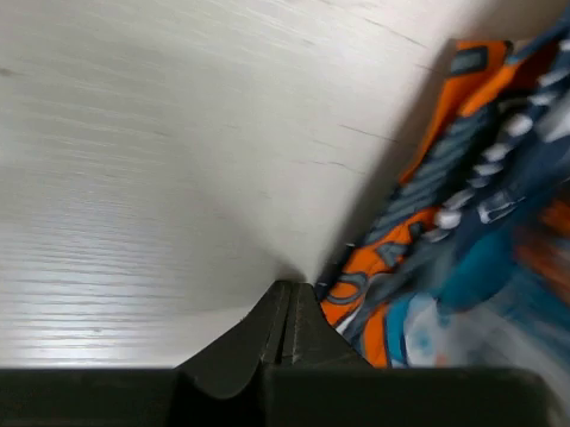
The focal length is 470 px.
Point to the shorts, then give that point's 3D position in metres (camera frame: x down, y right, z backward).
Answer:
[508, 188], at (-0.006, 0.055, -0.112)

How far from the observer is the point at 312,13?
0.267 feet

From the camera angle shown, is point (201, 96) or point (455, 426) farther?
point (201, 96)

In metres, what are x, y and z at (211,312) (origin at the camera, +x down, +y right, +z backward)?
(0.031, -0.023, -0.145)

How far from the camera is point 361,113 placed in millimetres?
100

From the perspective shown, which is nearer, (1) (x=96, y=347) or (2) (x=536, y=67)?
(2) (x=536, y=67)

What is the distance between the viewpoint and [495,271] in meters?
0.130

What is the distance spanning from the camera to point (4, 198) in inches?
3.82

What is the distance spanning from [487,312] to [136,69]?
0.368ft

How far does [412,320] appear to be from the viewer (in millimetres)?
151

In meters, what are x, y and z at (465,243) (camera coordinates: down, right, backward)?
(0.008, 0.051, -0.130)

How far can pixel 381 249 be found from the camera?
0.426ft

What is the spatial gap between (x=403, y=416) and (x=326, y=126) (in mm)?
77

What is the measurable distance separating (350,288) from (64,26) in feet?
0.322

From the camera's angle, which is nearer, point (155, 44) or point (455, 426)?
point (455, 426)

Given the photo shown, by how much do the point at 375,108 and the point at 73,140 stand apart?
0.198ft

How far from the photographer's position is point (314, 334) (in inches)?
3.78

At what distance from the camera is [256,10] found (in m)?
0.079
